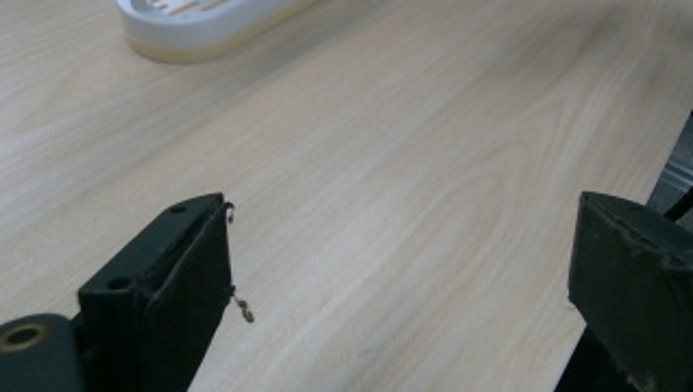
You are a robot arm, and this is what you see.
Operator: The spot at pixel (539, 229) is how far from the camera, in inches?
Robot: 8 inches
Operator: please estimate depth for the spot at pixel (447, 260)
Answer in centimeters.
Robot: 19 centimeters
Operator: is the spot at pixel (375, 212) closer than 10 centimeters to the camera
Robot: no
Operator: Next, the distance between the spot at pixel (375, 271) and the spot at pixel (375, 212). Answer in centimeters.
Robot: 3 centimeters
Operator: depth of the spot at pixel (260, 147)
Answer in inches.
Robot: 9 inches
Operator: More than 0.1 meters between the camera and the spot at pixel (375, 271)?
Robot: yes
